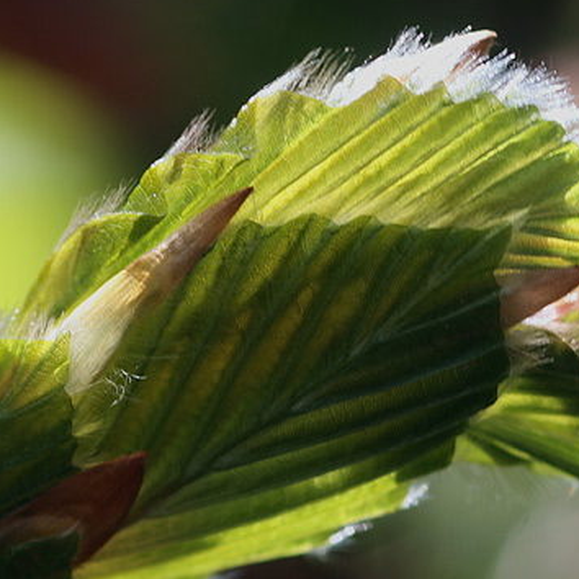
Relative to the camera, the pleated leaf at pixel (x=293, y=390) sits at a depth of 7.0 cm.
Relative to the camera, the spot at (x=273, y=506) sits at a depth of 7.2 cm.
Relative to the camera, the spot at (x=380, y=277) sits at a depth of 6.9 cm.
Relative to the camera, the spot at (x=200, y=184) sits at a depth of 6.7 cm.
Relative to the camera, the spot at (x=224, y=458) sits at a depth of 7.0 cm.
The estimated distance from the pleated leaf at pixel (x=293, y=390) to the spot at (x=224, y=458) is 0.3 cm.
